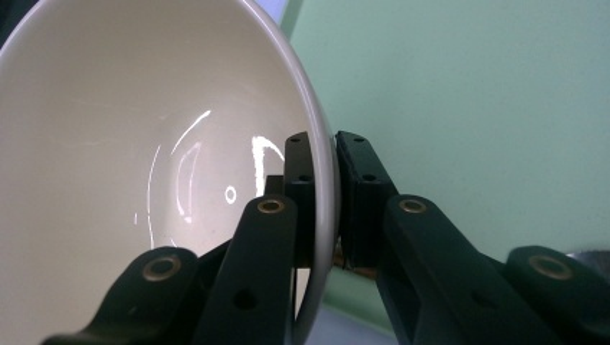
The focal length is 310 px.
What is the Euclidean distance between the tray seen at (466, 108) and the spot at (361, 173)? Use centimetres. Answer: 13.4
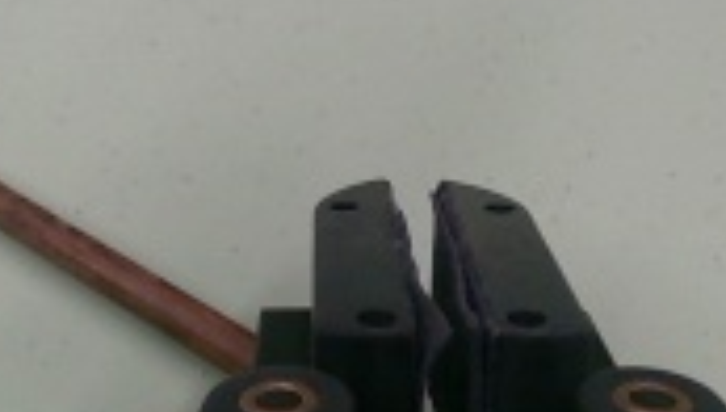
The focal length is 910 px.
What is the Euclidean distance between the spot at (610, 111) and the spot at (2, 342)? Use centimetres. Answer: 9.4
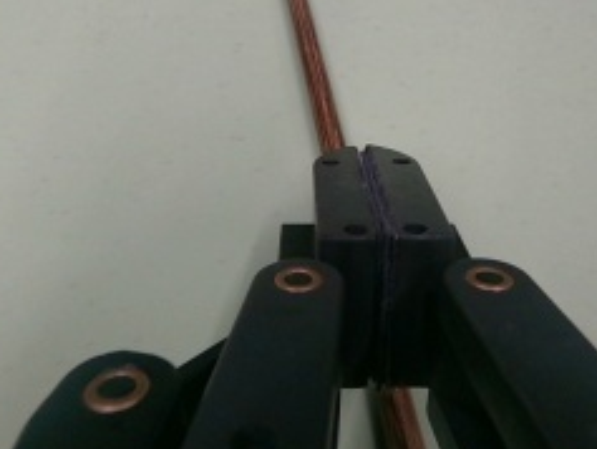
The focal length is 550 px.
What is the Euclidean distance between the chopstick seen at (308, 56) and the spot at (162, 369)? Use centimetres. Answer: 10.9
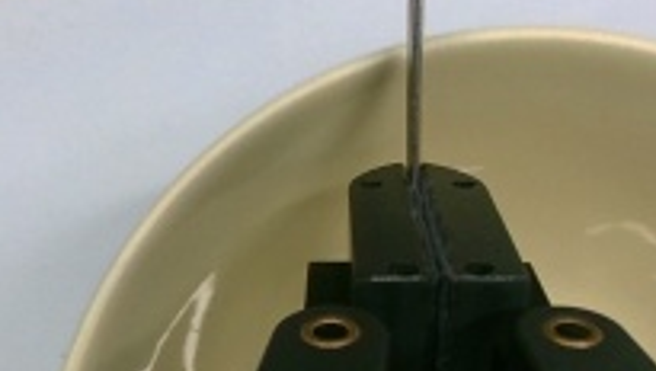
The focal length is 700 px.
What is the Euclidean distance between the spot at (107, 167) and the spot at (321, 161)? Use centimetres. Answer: 8.4
